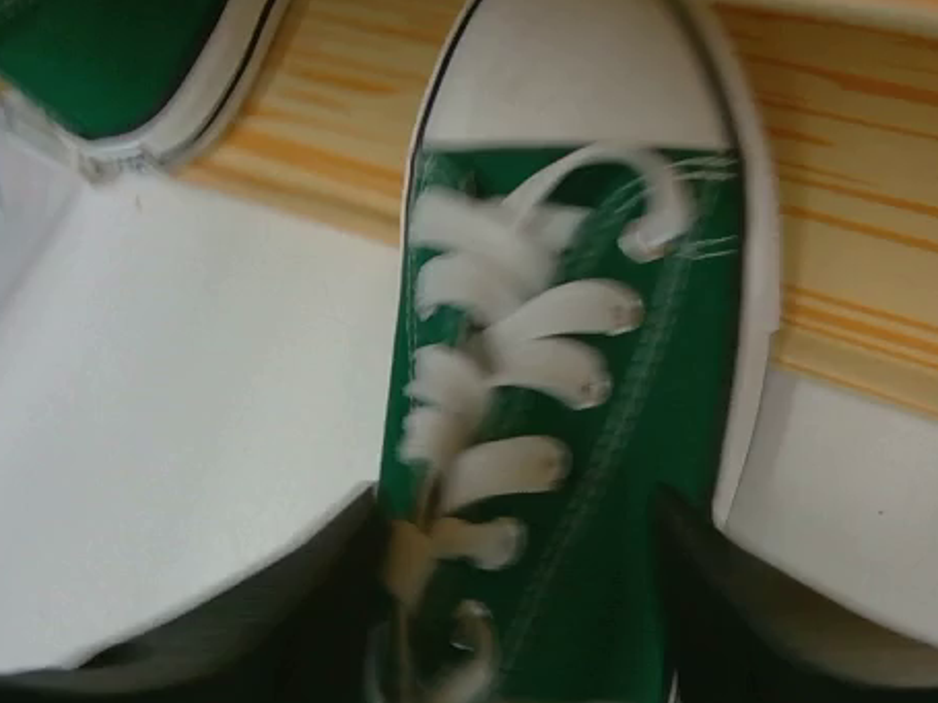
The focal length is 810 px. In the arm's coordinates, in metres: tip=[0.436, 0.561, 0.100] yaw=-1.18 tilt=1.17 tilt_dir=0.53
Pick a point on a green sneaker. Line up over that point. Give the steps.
Green sneaker: at (130, 25)
Spot straight below the gripper: (526, 505)
Error right in the picture: about -0.117 m
Error up in the picture: about 0.141 m
Picture right, in the arm's axes = (cos(yaw), sin(yaw)) = (cos(-1.18), sin(-1.18)) = (0.381, -0.925)
Picture up, in the arm's axes = (-sin(yaw), cos(yaw)) = (0.925, 0.381)
Move = error right * picture right + error up * picture up = -0.117 * (0.381, -0.925) + 0.141 * (0.925, 0.381) = (0.086, 0.162) m
Target = tip + move = (0.436, 0.561) + (0.086, 0.162) = (0.522, 0.723) m
Distance to move = sqrt(0.086^2 + 0.162^2) = 0.183 m
Already lined up (within 0.02 m)? 0.183 >= 0.02, so no
